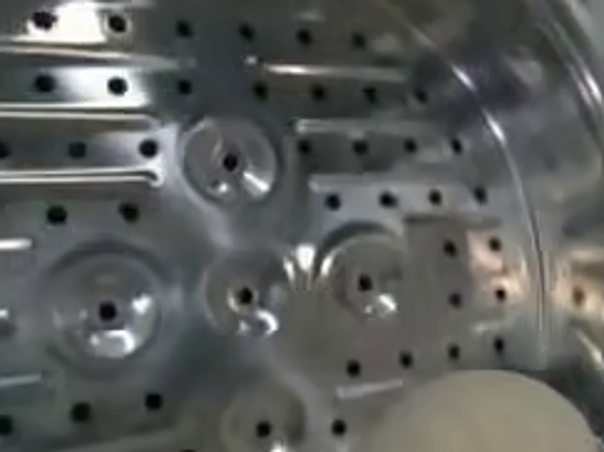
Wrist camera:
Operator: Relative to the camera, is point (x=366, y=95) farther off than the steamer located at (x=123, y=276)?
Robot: Yes.
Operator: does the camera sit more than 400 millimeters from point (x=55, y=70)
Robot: No.
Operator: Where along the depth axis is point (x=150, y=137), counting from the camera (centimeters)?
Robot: 32.3 centimeters.
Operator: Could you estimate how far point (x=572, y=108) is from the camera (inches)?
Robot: 13.0 inches.
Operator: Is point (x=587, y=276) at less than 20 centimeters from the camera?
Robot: No.
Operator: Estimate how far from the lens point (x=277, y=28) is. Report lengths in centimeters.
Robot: 35.0 centimeters.
